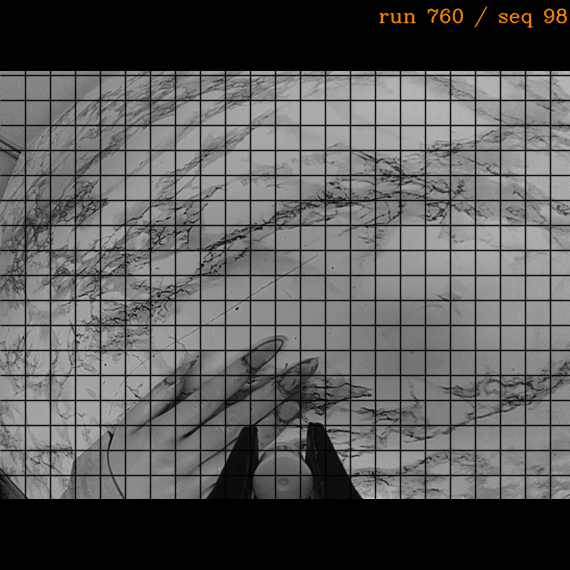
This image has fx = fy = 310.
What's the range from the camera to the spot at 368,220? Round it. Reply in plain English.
The spot at 368,220 is at a depth of 7in.

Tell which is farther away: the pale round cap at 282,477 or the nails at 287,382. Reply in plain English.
Of the pale round cap at 282,477 and the nails at 287,382, the camera is farther from the nails.

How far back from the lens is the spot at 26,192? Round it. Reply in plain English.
The spot at 26,192 sits 17in from the camera.

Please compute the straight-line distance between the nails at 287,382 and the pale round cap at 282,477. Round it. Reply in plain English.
The distance from the nails at 287,382 to the pale round cap at 282,477 is 4in.

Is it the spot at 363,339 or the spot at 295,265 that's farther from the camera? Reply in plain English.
Depth comparison of the spot at 363,339 and the spot at 295,265: the farther is the spot at 295,265.

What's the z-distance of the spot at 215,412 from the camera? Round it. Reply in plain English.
The camera is separated from the spot at 215,412 by 7in.

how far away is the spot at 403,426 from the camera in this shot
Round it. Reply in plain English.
The z-distance from the camera to the spot at 403,426 is 6in.

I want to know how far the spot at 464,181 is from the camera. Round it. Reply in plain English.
The spot at 464,181 is at a depth of 6in.

